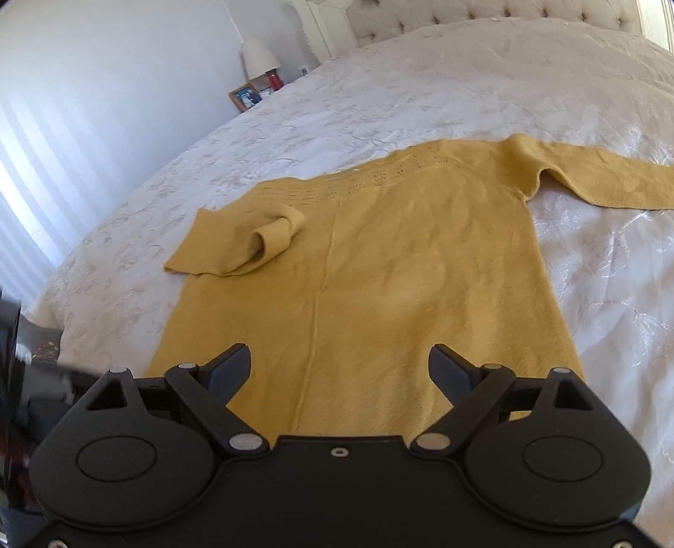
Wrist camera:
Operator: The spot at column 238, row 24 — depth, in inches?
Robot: around 57.1 inches
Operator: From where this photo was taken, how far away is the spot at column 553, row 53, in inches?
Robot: around 20.9 inches
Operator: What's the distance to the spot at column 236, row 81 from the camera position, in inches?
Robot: around 63.0 inches
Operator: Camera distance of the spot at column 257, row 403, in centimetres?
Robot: around 21.7 centimetres
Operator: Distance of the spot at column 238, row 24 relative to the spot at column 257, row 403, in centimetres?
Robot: around 213.5 centimetres
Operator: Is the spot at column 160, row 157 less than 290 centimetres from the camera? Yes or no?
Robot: yes
